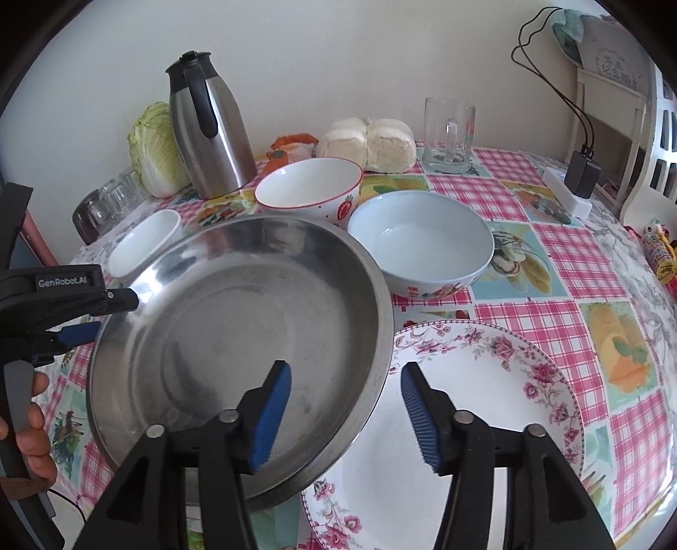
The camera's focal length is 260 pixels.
**Tell me the distance from the camera to the spot at pixel (557, 349). Roughly is fine.**
16 centimetres

**Tell me if the spot at pixel (229, 229) is nearer to the camera than 44 centimetres.**
yes

**How far from the spot at pixel (229, 229) is the spot at pixel (163, 282)? Roughly is fine.**
8 centimetres

**does the camera sit more than 30 centimetres from the spot at pixel (418, 454)**
no

**Estimate depth: the spot at pixel (435, 326). Roughly is fine.**
17 centimetres

